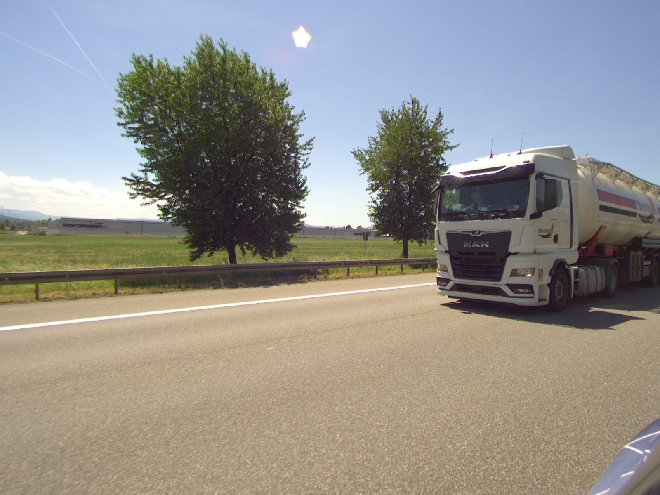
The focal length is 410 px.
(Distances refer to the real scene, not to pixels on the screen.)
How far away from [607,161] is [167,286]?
13.6m

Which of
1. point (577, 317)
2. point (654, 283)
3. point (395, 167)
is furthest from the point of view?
point (395, 167)

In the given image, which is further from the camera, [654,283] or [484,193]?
[654,283]

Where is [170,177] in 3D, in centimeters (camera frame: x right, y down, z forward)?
(-740, -311, 1858)

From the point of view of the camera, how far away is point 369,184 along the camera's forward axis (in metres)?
30.6

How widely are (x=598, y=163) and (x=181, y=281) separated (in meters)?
12.5

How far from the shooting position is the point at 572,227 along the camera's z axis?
11.0m

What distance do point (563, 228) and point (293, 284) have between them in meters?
8.20

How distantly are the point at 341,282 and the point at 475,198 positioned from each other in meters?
5.84

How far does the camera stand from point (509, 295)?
923 cm

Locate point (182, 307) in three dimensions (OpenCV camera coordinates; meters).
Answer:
(-3.45, 1.35, 9.43)

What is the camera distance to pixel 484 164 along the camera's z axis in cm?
994

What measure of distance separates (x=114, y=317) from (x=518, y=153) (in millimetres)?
9257

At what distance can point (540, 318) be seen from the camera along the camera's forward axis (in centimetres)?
830

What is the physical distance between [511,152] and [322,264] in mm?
9096

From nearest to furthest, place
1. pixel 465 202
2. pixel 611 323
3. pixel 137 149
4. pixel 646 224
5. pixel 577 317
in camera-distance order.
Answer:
pixel 611 323, pixel 577 317, pixel 465 202, pixel 646 224, pixel 137 149

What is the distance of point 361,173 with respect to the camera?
32.5 m

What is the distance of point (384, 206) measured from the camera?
1181 inches

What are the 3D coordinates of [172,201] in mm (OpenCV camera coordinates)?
(-6925, -1927, 17612)

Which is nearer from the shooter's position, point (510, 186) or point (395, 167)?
point (510, 186)

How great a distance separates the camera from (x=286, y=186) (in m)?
21.7

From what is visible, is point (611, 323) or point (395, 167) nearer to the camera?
point (611, 323)

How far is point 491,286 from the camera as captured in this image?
979 cm
